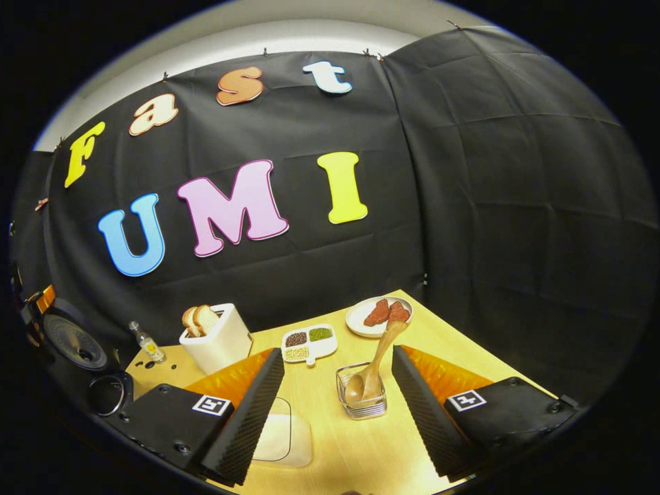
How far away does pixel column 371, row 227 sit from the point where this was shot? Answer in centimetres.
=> ~92.0 centimetres
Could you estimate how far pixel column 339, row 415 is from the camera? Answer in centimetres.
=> ~30.3 centimetres
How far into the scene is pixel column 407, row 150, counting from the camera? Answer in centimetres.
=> ~97.8 centimetres
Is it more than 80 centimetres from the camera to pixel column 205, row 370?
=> No
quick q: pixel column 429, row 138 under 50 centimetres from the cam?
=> No
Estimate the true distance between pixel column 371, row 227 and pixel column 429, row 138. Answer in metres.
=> ~0.574 metres
